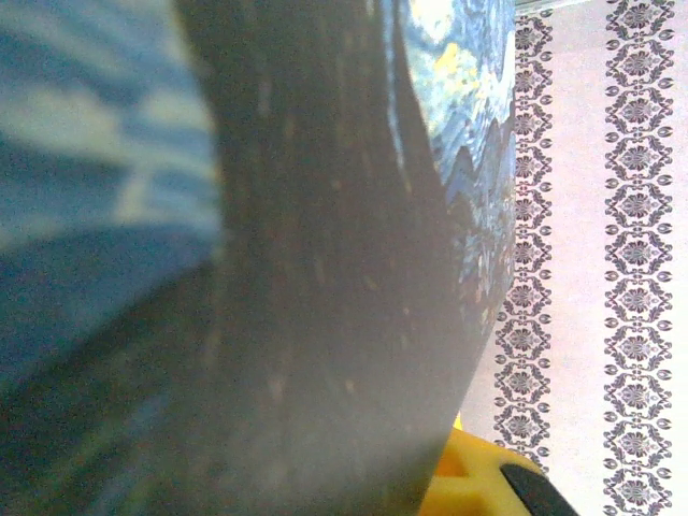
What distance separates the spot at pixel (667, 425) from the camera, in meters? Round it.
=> 0.51 meters
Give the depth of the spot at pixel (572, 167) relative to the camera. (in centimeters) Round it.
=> 56 centimeters
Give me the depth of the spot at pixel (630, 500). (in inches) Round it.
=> 20 inches
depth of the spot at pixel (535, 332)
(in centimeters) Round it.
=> 57 centimeters
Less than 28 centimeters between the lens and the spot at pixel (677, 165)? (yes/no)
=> No
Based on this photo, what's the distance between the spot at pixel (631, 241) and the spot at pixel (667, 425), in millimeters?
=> 227 millimeters
